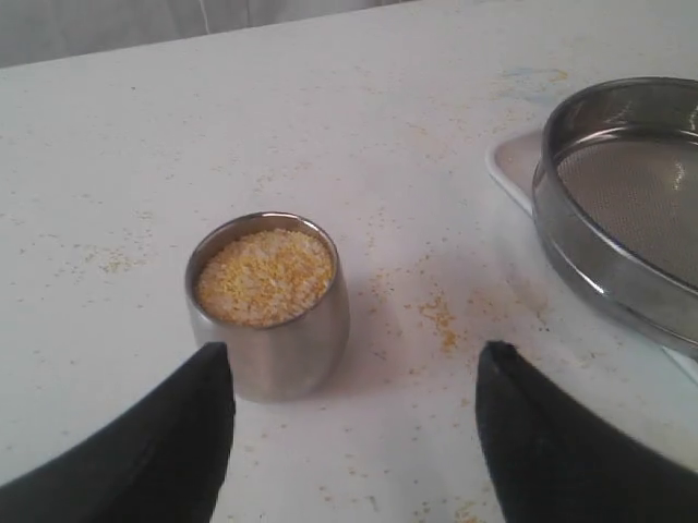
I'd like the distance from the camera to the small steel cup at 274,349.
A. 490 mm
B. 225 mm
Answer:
B. 225 mm
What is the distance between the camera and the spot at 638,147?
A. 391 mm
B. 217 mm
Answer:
A. 391 mm
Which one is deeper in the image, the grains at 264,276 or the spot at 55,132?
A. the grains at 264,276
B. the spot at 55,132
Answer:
B. the spot at 55,132
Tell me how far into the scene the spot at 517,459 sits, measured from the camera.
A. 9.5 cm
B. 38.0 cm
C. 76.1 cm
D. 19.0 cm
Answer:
A. 9.5 cm
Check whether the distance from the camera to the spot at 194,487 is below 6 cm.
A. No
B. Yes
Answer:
A. No
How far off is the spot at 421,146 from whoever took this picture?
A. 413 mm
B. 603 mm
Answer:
A. 413 mm
